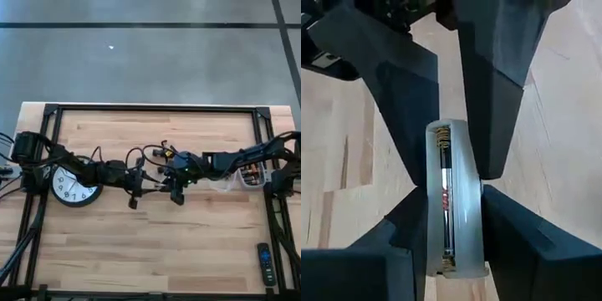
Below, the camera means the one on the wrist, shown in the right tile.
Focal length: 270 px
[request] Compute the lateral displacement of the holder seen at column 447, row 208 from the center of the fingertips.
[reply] 0.6 cm to the left
